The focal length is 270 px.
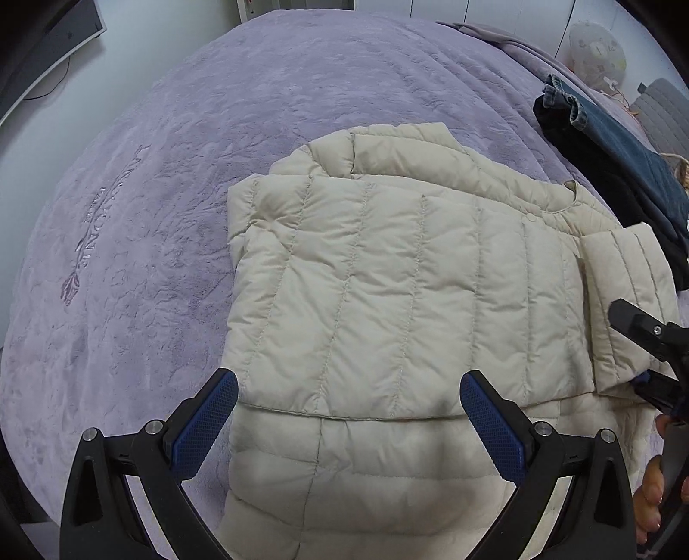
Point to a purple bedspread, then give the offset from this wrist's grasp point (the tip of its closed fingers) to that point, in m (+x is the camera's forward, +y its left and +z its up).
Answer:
(172, 194), offset (0.093, 0.185, 0.141)

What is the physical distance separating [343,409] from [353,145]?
0.20 metres

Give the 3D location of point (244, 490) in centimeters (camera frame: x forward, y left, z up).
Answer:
(12.1, 6.3, -12.1)

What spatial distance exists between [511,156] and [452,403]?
11.52 inches

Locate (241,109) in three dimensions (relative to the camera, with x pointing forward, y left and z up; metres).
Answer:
(0.284, 0.149, 0.260)

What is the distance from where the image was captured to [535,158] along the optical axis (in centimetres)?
24.8

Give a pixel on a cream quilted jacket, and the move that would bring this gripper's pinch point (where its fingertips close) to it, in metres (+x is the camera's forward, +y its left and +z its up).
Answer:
(409, 302), offset (0.026, -0.038, 0.030)

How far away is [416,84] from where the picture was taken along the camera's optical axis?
1.042 ft

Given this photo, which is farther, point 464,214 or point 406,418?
point 464,214

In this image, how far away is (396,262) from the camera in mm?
164

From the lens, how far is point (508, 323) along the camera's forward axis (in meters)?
0.15

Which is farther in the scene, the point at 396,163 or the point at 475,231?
the point at 396,163

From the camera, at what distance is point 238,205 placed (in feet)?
0.57

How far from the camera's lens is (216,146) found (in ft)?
0.82

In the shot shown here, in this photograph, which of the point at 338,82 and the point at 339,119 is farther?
the point at 338,82

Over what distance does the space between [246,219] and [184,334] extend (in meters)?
0.10

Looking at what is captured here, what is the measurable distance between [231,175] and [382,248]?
0.18 metres

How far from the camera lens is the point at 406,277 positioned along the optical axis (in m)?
0.16

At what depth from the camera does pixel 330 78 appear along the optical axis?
320 mm
